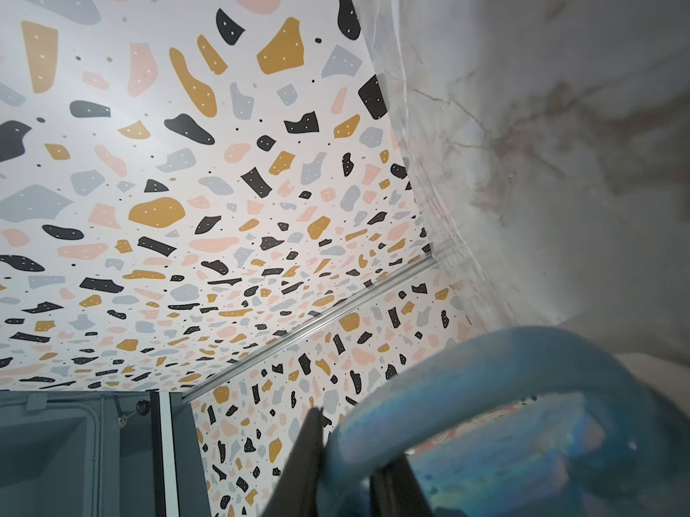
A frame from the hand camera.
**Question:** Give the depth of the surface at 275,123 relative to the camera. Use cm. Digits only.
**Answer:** 35.0

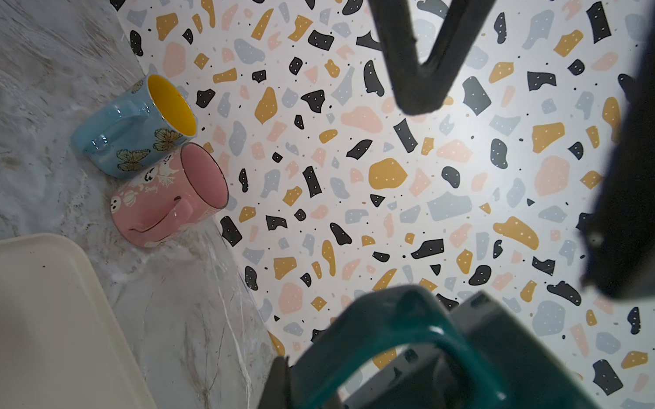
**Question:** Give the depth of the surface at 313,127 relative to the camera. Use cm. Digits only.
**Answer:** 55.0

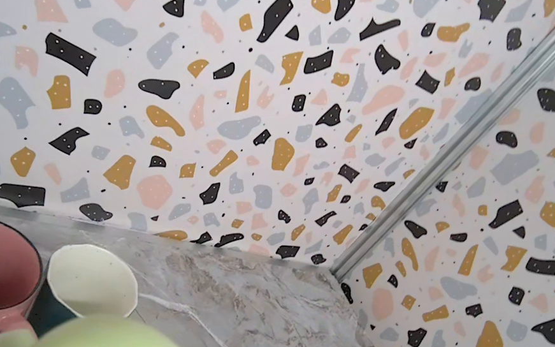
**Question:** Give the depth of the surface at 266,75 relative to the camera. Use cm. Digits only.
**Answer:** 59.7

